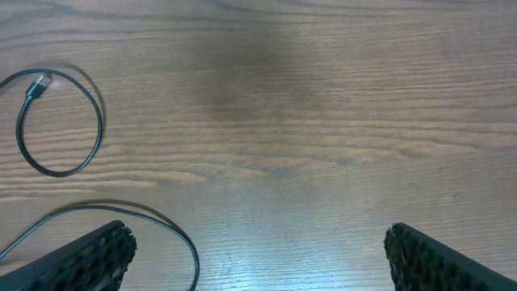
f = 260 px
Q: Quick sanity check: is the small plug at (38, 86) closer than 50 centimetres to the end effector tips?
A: Yes.
